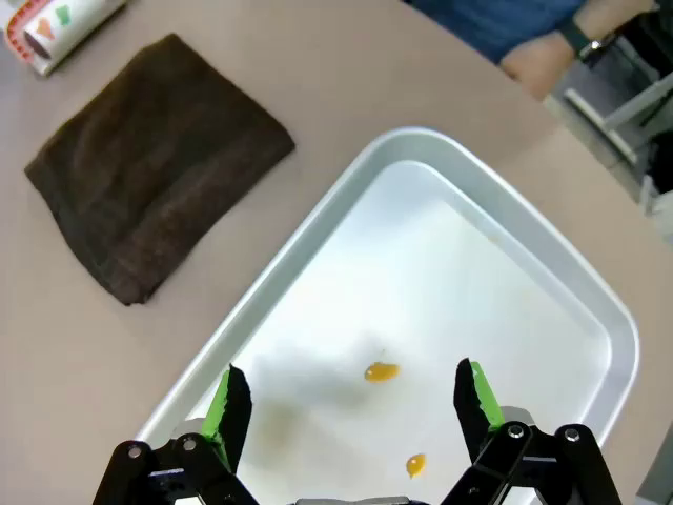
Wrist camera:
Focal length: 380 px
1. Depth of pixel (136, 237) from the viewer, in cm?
That's 22.8 cm.
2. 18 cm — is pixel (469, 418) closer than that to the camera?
yes
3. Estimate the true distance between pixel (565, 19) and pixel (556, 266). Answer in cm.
It's about 31.3 cm.
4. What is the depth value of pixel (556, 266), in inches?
It's about 10.9 in away.
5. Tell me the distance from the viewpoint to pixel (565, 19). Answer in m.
It's about 0.334 m away.
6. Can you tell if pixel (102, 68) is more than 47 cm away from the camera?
no
